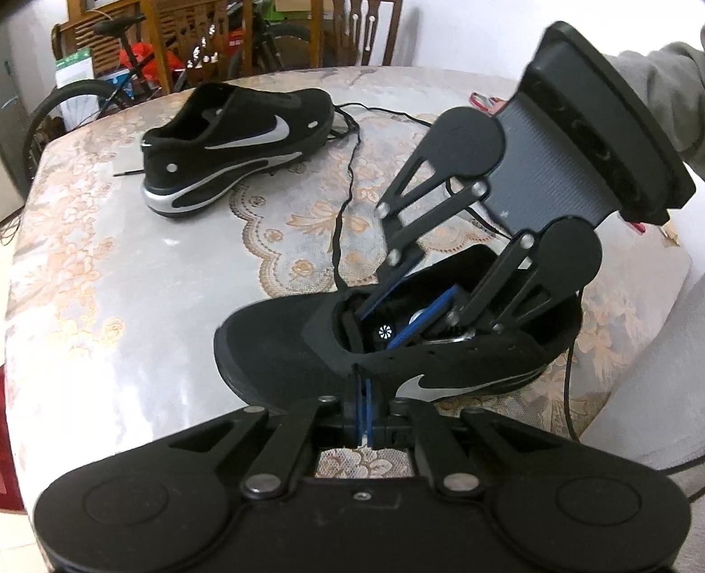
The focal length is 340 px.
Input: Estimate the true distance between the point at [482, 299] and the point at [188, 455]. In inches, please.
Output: 6.5
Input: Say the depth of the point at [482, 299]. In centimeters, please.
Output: 18.2
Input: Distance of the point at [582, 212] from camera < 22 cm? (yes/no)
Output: yes
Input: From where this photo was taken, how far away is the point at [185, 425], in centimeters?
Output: 23.9
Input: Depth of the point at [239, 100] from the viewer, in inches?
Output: 12.6
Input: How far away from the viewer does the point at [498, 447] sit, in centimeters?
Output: 6.8
